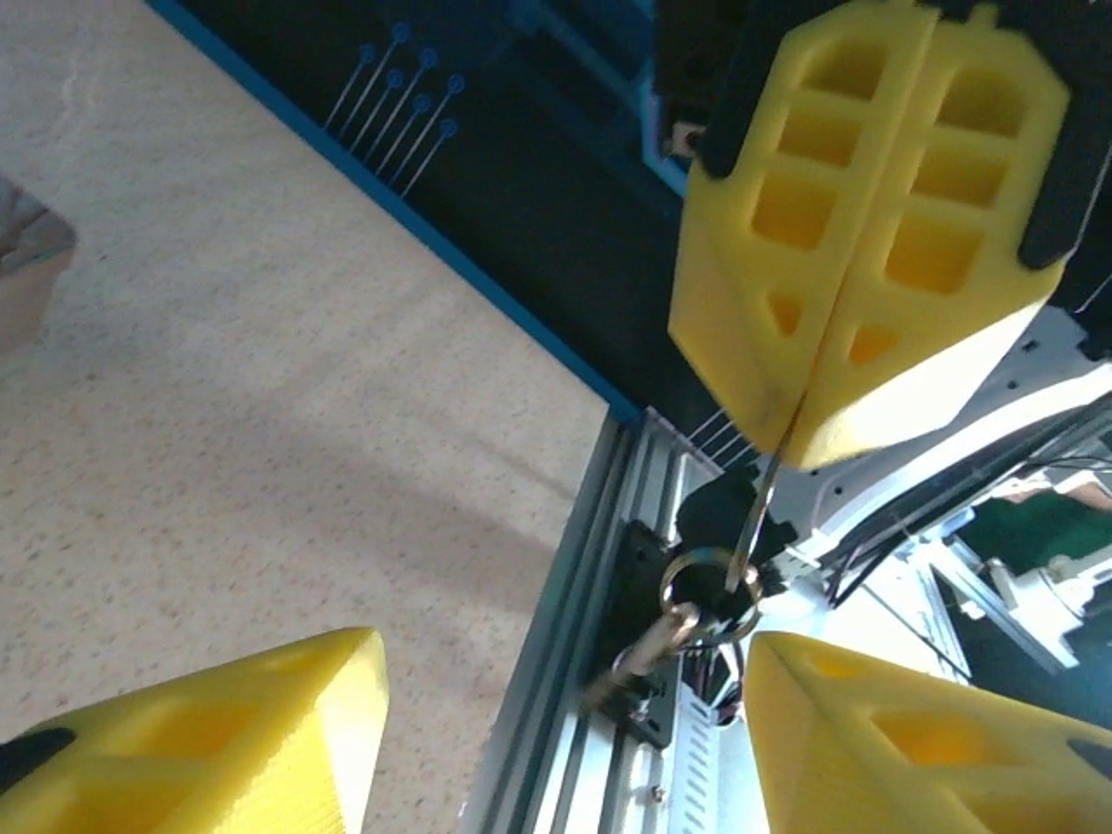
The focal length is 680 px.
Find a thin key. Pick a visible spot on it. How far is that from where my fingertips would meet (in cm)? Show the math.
Where the fingertips would meet: at (565, 664), depth ≈ 9.3 cm
Thin key: at (669, 633), depth ≈ 46.7 cm
Forward = object depth − fingertip depth = 46.7 − 9.3 = 37.4 cm
Right of the fingertips ≈ 7.7 cm
Down from the fingertips ≈ 11.6 cm
Total distance = √(forward² + right² + down²) = √(37.4² + 7.7² + 11.6²) = 39.9 cm
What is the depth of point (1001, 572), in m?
1.246
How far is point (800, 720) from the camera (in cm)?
7.4
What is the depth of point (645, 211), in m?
0.697
